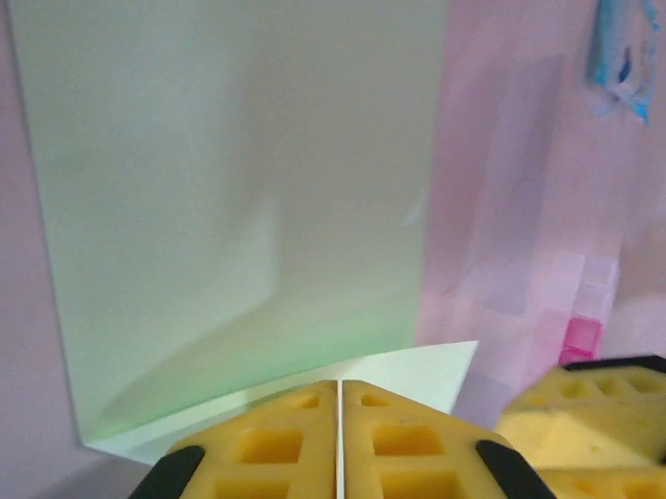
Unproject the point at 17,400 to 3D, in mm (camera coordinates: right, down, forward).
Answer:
(-48, 23, 62)

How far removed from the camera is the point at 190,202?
0.077 metres

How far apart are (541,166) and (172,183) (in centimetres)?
21.5

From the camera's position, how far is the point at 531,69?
0.631 ft

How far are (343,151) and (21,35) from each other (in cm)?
6.8

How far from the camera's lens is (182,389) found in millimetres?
83

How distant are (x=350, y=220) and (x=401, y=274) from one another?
0.034 m

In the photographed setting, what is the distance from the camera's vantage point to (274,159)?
9.0cm

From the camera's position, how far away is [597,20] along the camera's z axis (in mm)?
261

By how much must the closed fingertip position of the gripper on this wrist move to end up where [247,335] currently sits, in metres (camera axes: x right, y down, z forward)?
(-0.021, -0.015, -0.001)

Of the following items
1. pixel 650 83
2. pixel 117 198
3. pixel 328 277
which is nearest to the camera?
pixel 117 198

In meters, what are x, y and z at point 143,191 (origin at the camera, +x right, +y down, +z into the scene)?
(-0.033, -0.010, 0.070)

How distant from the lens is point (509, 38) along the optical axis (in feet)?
0.556

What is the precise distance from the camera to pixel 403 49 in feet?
0.386

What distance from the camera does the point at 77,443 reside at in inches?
2.72

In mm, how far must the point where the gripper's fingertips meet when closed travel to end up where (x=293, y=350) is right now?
18

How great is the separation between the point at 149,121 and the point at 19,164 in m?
0.020

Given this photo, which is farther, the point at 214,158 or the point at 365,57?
the point at 365,57

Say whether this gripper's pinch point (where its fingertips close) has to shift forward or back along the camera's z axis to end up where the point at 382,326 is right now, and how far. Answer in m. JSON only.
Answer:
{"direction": "forward", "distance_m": 0.040}

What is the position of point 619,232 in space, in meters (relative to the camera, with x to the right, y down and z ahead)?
(0.343, -0.020, 0.486)

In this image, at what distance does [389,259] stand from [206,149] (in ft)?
0.231

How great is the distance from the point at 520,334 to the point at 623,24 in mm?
222

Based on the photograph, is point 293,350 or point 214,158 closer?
point 214,158

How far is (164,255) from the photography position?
7.5 cm

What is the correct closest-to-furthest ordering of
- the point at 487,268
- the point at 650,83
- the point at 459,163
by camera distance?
the point at 459,163, the point at 487,268, the point at 650,83

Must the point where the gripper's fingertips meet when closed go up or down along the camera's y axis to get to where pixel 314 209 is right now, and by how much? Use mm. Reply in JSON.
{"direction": "up", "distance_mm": 45}

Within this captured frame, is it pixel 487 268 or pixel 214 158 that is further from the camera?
pixel 487 268
